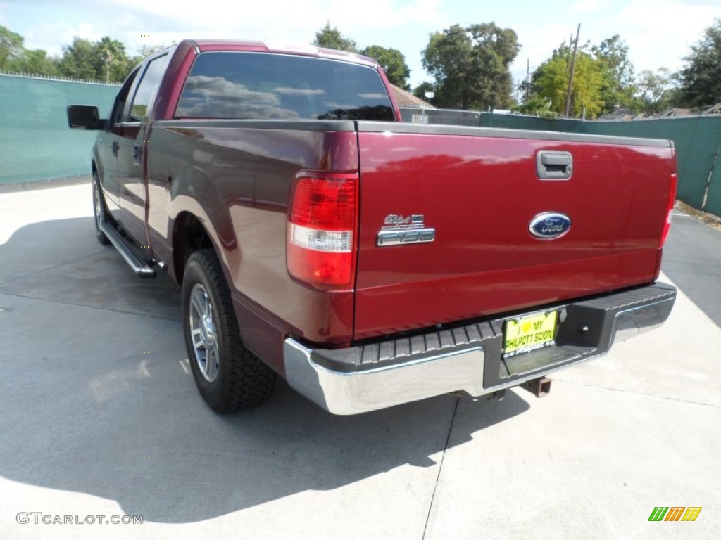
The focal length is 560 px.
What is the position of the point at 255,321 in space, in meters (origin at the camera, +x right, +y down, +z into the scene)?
(-0.45, 0.22, 2.40)

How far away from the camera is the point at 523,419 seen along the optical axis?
3158mm

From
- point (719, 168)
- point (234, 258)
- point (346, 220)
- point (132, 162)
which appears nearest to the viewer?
point (346, 220)

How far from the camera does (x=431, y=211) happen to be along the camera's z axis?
2.11m

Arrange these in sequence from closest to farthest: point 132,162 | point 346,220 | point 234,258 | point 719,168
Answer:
point 346,220 → point 234,258 → point 132,162 → point 719,168

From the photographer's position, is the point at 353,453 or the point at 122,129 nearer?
the point at 353,453

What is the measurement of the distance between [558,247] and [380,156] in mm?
1045

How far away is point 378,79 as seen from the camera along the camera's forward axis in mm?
4520

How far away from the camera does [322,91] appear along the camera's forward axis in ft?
13.4

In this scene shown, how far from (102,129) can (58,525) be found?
4091mm

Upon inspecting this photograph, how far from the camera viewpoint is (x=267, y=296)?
229cm

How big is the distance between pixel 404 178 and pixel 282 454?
1.53 m

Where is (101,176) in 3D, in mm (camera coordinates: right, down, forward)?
(-2655, -955, 5754)

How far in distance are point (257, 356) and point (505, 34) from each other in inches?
3195

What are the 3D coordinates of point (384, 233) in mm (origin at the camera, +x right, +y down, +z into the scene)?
(85, -131, 2031)

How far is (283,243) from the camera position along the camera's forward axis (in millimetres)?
2121

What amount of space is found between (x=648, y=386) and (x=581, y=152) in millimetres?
1903

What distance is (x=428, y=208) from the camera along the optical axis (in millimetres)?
2100

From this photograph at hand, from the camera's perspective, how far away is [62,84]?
473 inches

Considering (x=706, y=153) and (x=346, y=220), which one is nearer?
(x=346, y=220)

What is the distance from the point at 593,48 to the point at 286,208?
2888 inches

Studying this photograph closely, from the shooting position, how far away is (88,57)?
249 ft

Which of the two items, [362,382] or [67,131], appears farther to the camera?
[67,131]
